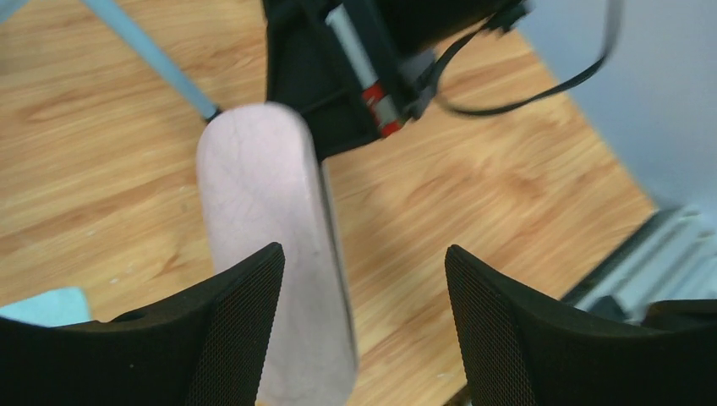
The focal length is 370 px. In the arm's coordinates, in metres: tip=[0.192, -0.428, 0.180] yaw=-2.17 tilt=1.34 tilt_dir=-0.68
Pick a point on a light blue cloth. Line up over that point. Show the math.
Light blue cloth: pixel (58, 308)
Going straight down, the gripper lands at: (298, 314)
Gap right in the picture ≈ -0.161 m
Gap up in the picture ≈ -0.008 m
Picture right, in the arm's axes = (cos(yaw), sin(yaw)) = (cos(-2.17), sin(-2.17)) = (-0.564, -0.826)
Picture up, in the arm's axes = (-sin(yaw), cos(yaw)) = (0.826, -0.564)
Move = gap right · picture right + gap up · picture up = -0.161 · (-0.564, -0.826) + (-0.008) · (0.826, -0.564) = (0.084, 0.137) m
New position = tip + move = (0.192, -0.428) + (0.084, 0.137) = (0.276, -0.291) m
Distance to move = √(0.084² + 0.137²) = 0.161 m
Lined up already (within 0.02 m)? 0.161 ≥ 0.02, so no
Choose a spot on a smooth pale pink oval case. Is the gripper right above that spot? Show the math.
Smooth pale pink oval case: pixel (265, 194)
Going straight down, the gripper lands at: (298, 314)
Gap right in the picture ≈ -0.042 m
Gap up in the picture ≈ 0.027 m
Picture right, in the arm's axes = (cos(yaw), sin(yaw)) = (cos(-2.17), sin(-2.17)) = (-0.564, -0.826)
Picture up, in the arm's axes = (-sin(yaw), cos(yaw)) = (0.826, -0.564)
Move = gap right · picture right + gap up · picture up = -0.042 · (-0.564, -0.826) + 0.027 · (0.826, -0.564) = (0.046, 0.019) m
New position = tip + move = (0.192, -0.428) + (0.046, 0.019) = (0.238, -0.409) m
Distance to move = √(0.046² + 0.019²) = 0.050 m
Lined up (within 0.02 m)? 0.050 ≥ 0.02, so no
